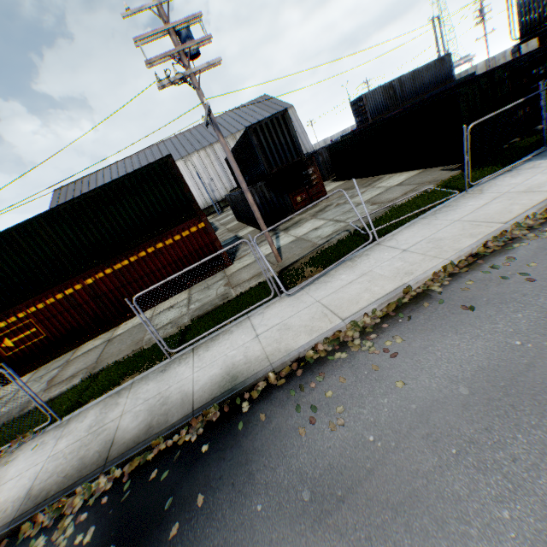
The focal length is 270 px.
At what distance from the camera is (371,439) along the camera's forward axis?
151 inches

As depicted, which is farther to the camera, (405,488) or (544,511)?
(405,488)

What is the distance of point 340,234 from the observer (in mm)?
11367

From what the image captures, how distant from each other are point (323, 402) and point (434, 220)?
6966 mm

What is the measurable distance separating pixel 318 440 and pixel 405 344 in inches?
92.2

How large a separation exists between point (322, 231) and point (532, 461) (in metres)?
10.8

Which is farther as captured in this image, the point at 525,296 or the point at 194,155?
the point at 194,155

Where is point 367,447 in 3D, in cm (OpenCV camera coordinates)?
(129, 240, 378)

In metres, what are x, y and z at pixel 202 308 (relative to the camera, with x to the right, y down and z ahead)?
(-2.78, 1.36, 10.77)

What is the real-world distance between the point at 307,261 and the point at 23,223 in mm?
12134

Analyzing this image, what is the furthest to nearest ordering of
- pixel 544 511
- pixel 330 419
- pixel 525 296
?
1. pixel 525 296
2. pixel 330 419
3. pixel 544 511

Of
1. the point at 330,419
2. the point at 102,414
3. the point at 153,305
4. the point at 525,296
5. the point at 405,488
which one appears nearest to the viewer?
the point at 405,488

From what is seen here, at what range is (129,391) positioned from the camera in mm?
7512

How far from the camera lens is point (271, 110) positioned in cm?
5288

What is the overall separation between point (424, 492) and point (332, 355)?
2697 mm

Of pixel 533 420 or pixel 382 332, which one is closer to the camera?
pixel 533 420

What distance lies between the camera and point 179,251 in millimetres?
13719

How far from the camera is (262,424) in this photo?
488cm

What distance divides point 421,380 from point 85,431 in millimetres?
7698

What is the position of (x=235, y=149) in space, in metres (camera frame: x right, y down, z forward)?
(-2.88, -9.41, 20.69)

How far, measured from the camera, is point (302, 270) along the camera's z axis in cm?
1011

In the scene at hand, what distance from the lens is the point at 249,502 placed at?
3801 millimetres

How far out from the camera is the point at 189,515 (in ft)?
13.1
